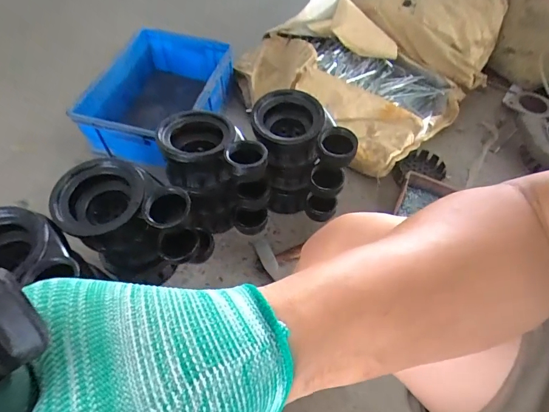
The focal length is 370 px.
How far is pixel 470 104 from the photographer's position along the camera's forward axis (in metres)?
1.10

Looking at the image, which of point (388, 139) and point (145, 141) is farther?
point (388, 139)

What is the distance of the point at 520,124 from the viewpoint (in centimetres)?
96.9

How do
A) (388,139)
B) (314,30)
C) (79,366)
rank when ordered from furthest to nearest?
(314,30) > (388,139) > (79,366)

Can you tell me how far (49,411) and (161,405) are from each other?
0.03 metres

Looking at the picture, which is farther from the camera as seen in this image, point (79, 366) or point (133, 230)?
point (133, 230)

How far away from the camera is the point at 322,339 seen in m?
0.16

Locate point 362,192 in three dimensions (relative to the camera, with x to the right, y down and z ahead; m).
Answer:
(0.230, -0.036, 0.952)

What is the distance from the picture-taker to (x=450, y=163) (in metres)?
0.98

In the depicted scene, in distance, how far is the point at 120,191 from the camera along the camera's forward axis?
671 millimetres

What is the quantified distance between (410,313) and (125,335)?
5.39 inches

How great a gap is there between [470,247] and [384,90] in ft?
3.25

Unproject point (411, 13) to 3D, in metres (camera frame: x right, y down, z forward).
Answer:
(0.438, -0.616, 1.155)

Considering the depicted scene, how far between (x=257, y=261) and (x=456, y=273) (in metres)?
0.63

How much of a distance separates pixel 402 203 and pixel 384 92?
0.40m

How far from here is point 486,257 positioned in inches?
8.32

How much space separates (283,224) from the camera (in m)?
0.90

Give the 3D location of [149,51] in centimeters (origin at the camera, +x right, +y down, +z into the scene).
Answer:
(-36.3, -45.1, 110.0)

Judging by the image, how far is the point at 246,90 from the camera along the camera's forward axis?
1098 millimetres

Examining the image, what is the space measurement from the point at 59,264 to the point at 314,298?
50.4 cm

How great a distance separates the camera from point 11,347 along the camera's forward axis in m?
0.10

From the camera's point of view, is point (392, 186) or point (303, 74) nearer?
point (392, 186)

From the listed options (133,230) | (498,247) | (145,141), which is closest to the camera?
(498,247)
